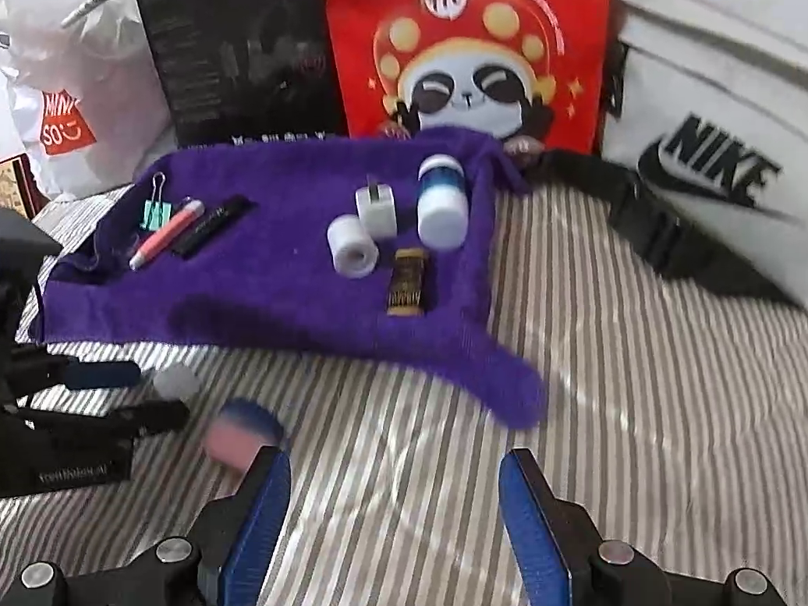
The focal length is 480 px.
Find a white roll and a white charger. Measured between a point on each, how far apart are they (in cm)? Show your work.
White roll: at (352, 247), depth ≈ 30.2 cm
White charger: at (373, 201), depth ≈ 32.6 cm
Difference in the image plane ≈ 4.0 cm
Depth difference = 32.6 − 30.2 = 2.4 cm
Total distance = √(difference in the image plane² + depth difference²) = √(4.0² + 2.4²) = 4.7 cm
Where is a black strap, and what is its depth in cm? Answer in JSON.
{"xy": [659, 233], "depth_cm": 28.4}
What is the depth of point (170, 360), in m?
0.292
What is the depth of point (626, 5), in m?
0.272
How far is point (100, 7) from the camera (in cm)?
36.3
